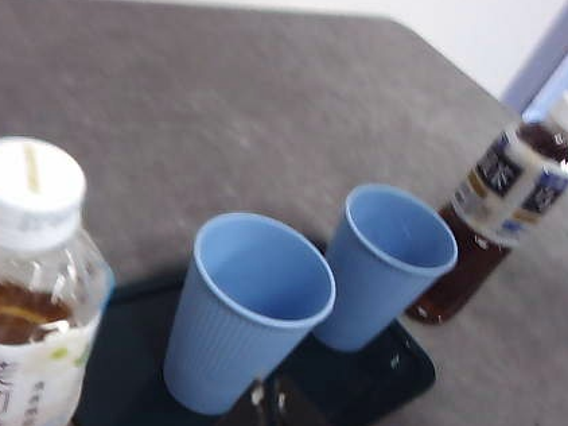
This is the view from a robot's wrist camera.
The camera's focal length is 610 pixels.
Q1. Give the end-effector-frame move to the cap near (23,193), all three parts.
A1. In the end effector's own frame, reaching the cap near (23,193) takes a move of 2.7 inches left, 1.1 inches up and 2.2 inches forward.

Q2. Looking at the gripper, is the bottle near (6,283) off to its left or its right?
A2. Relative to the end effector, the bottle near (6,283) falls on the left.

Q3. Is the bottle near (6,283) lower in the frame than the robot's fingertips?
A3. No.

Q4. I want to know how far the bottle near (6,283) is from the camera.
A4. The range from the camera to the bottle near (6,283) is 7.0 inches.

